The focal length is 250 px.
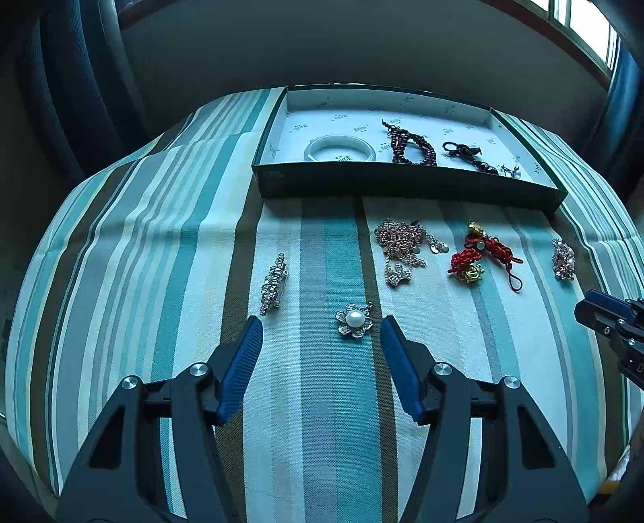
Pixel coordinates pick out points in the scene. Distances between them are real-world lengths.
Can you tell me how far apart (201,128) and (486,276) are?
1.446ft

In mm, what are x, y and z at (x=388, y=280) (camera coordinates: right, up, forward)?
(43, -13, 154)

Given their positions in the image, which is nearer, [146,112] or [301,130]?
[301,130]

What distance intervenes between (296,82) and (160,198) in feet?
1.997

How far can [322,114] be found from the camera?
294 mm

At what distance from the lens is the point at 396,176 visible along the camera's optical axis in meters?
0.178

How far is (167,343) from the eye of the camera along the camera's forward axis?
0.439 feet

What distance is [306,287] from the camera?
15.6 centimetres

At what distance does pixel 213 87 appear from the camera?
0.571 m

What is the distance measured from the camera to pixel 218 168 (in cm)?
23.4

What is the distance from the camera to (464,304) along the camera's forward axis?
14.4 cm

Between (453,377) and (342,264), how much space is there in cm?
10.7

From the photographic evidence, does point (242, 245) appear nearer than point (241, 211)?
Yes

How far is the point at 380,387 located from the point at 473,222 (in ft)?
0.510

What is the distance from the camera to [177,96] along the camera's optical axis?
56.7 centimetres

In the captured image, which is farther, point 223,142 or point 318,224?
point 223,142

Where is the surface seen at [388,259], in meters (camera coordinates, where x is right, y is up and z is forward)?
(0.045, 0.001, 0.165)
